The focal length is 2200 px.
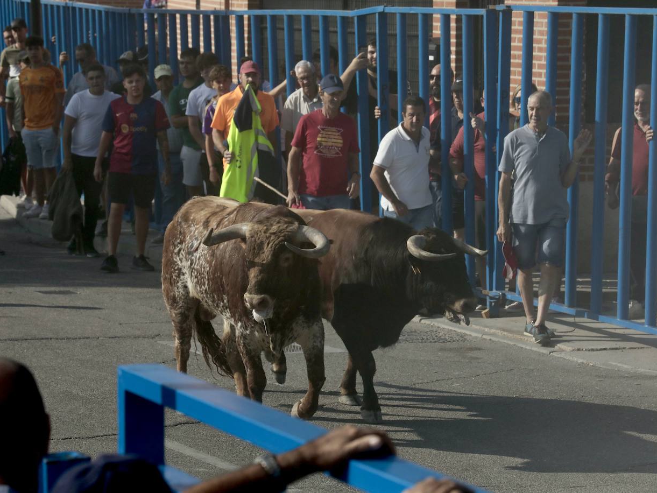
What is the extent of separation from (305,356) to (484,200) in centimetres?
748

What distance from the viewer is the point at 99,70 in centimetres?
2477

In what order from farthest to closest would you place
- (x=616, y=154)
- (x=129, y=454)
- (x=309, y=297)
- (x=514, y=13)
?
(x=514, y=13) → (x=616, y=154) → (x=309, y=297) → (x=129, y=454)

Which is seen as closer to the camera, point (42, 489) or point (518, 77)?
point (42, 489)

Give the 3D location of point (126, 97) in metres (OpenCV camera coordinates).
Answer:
(-2.23, -1.64, 24.14)

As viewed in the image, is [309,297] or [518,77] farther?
[518,77]

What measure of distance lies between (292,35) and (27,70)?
579cm

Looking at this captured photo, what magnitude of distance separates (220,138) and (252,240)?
9.42 metres

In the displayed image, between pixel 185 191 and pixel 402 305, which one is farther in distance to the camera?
pixel 185 191

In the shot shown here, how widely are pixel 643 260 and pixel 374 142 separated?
17.1ft

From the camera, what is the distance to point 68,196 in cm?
2480

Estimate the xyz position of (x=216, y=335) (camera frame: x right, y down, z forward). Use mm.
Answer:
(-804, 633, 15691)

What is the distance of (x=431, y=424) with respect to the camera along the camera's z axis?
45.8ft

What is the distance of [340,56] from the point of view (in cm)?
2261

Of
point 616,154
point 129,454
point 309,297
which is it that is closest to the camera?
point 129,454

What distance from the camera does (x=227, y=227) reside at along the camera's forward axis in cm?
1315

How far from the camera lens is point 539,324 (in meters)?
18.3

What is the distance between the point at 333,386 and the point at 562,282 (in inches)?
293

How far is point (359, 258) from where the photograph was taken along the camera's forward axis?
1443 cm

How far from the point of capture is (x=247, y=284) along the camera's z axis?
13240mm

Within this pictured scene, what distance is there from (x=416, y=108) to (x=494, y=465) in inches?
291

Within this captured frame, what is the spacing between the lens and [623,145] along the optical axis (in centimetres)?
1812

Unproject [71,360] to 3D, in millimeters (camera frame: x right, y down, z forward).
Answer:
(-1926, 852, 16428)
